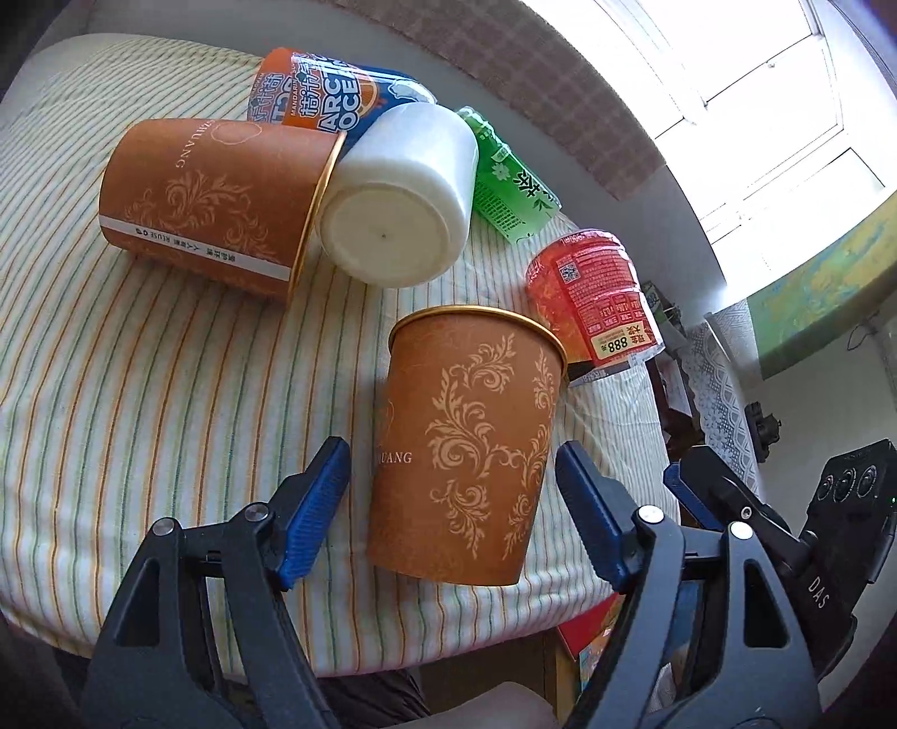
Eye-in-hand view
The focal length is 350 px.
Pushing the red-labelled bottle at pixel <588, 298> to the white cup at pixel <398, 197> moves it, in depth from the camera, closer
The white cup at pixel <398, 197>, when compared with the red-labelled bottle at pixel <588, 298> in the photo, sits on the left.
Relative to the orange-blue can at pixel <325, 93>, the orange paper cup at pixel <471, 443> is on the right in the image.
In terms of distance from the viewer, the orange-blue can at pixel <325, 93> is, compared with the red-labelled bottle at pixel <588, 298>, closer.
